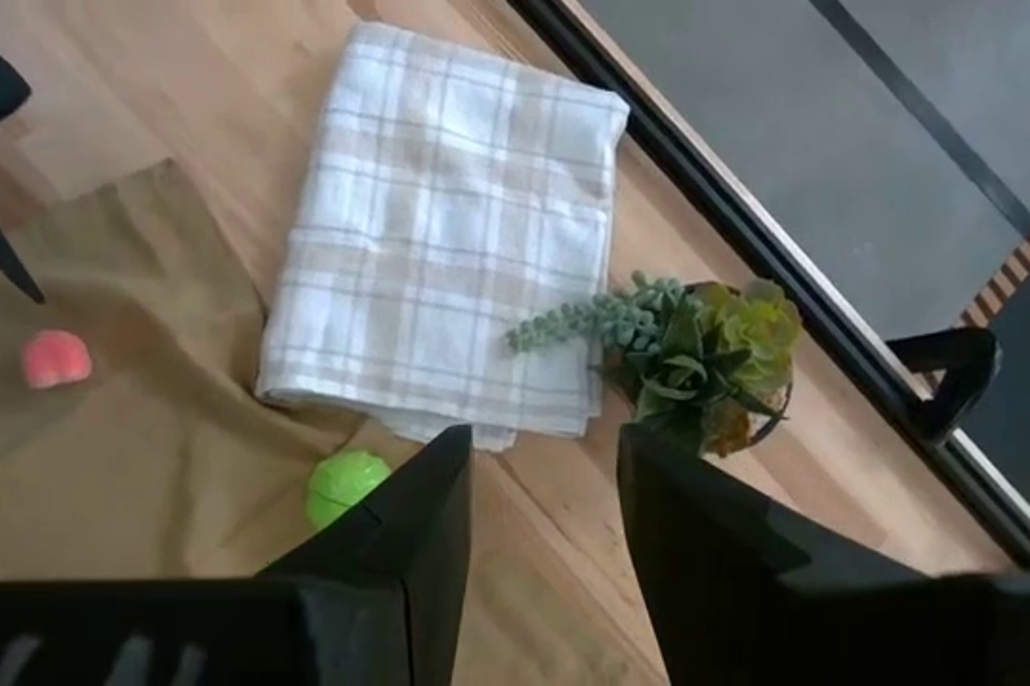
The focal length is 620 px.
| camera-nearest of the leafy potted plant and the folded white cloth | The leafy potted plant |
| the folded white cloth est. width | 199 millimeters |
